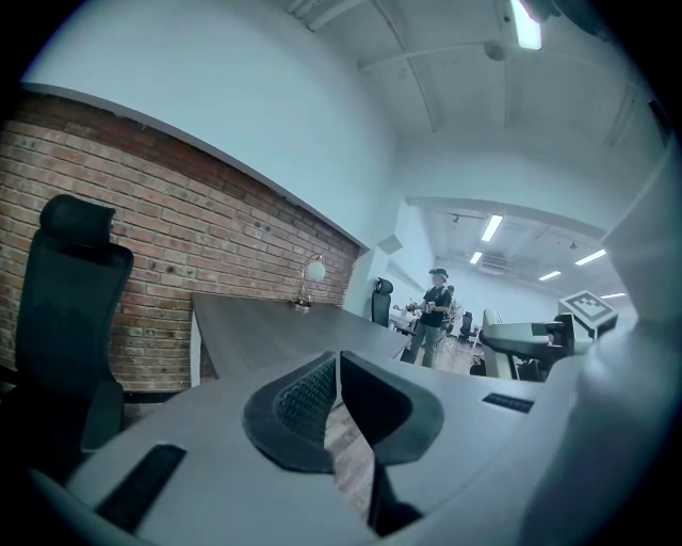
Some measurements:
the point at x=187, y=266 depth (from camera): 609 mm
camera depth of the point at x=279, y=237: 987 mm
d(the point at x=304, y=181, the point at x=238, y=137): 435 mm
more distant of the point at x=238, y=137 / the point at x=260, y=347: the point at x=238, y=137
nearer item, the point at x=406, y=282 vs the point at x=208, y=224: the point at x=208, y=224
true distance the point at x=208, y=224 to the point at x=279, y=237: 429 mm
